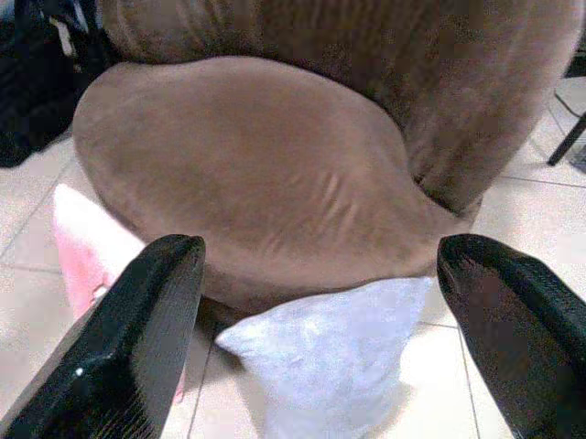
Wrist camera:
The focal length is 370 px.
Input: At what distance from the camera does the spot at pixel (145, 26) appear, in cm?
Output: 73.2 cm
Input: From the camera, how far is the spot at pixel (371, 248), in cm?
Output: 51.7 cm
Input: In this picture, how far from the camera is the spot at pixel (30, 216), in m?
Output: 0.958 m
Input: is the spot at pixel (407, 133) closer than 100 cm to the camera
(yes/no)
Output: yes
